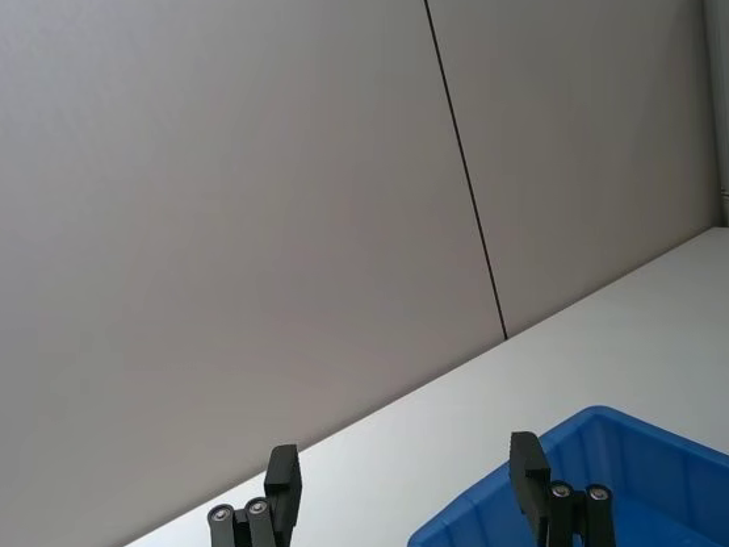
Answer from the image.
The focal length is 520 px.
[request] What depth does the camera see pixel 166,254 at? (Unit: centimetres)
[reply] around 46.8 centimetres
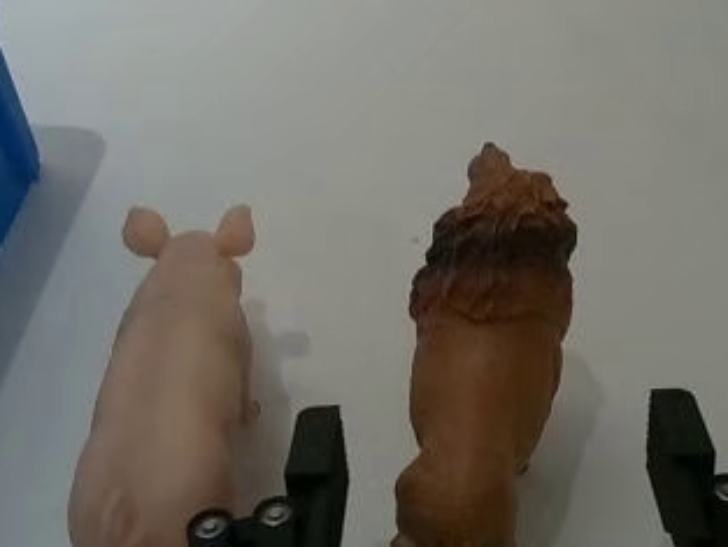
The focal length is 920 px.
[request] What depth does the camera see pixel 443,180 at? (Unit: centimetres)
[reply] around 29.5 centimetres
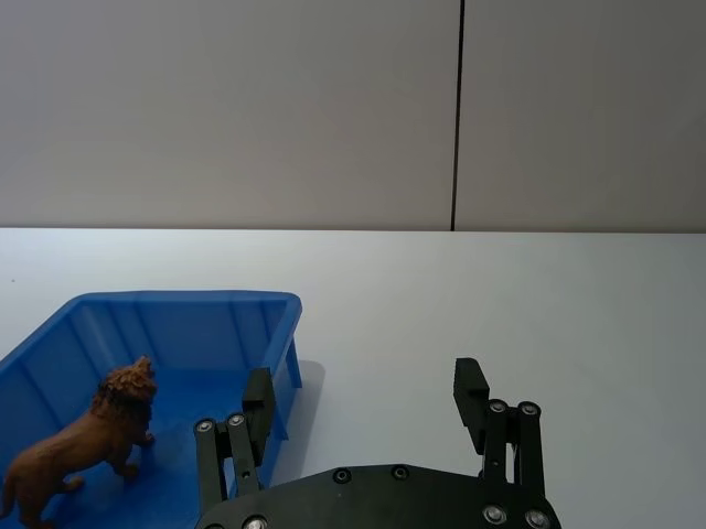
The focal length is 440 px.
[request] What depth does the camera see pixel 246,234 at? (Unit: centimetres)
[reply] around 55.6 centimetres
